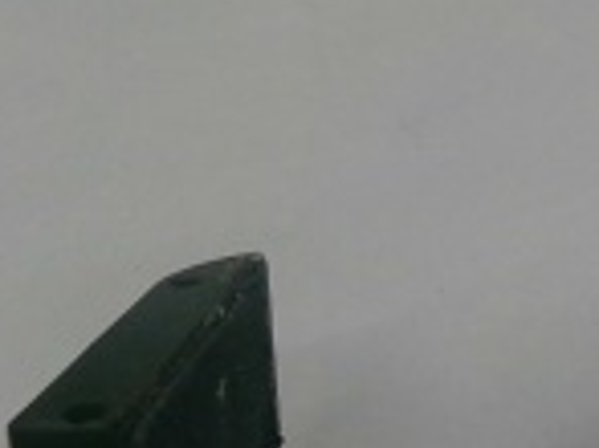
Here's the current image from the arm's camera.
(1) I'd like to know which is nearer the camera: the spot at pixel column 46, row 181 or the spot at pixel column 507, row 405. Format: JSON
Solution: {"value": "spot at pixel column 507, row 405"}
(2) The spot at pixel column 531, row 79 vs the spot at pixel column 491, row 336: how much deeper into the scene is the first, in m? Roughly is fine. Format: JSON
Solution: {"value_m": 0.05}
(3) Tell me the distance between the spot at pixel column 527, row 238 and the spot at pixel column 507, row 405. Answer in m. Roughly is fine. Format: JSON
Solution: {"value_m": 0.04}
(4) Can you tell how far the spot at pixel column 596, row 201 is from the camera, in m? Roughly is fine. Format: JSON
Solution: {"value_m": 0.19}
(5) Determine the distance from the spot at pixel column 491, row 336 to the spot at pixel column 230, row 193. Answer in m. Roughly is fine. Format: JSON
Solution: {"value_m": 0.07}
